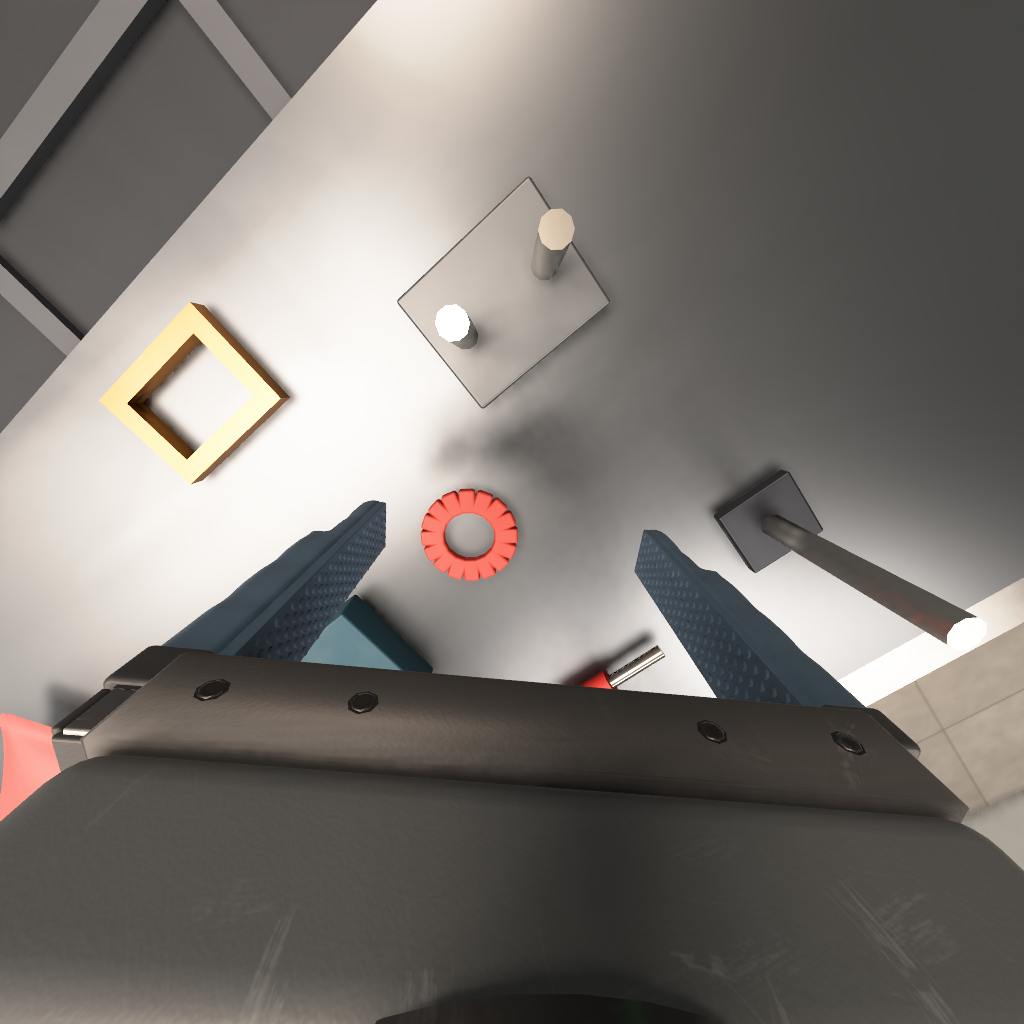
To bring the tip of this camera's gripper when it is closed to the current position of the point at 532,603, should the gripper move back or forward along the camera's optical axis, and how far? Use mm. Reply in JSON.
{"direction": "forward", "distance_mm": 113}

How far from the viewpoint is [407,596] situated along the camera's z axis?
0.32m

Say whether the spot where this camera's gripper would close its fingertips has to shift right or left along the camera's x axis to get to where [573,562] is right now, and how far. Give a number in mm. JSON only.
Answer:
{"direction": "right", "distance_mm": 46}

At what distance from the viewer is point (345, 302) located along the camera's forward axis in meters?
0.25

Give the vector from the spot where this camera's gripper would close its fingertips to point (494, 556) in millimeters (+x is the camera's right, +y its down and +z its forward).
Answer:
(-14, 19, 91)

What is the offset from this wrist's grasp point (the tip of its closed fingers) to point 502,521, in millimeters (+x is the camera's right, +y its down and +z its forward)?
(-8, -6, 83)

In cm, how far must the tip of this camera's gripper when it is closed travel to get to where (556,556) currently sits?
10.8

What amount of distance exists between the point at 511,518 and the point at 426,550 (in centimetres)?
6.6

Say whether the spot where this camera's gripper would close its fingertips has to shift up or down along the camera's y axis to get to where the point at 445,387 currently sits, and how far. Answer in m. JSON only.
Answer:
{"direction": "up", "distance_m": 0.095}

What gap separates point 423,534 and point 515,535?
66 mm

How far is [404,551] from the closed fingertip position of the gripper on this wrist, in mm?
128

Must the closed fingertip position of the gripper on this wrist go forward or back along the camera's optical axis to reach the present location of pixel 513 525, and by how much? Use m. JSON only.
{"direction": "forward", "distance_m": 0.084}

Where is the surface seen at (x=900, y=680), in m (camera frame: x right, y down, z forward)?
(0.366, 0.159, 0.385)

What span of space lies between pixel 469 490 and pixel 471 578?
6.7cm

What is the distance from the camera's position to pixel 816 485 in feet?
0.96

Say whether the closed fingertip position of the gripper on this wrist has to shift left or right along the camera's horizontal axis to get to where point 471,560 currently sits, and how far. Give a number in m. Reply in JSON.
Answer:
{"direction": "left", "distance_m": 0.031}

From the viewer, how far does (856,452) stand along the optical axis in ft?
0.94

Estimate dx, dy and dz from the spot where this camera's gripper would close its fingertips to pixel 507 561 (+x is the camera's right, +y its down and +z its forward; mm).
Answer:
(-4, 23, 93)

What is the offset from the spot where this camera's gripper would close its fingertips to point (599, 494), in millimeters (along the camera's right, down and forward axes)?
(62, -26, 86)

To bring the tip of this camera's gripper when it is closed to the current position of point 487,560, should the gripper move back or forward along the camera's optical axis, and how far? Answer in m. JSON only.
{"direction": "forward", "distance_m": 0.092}
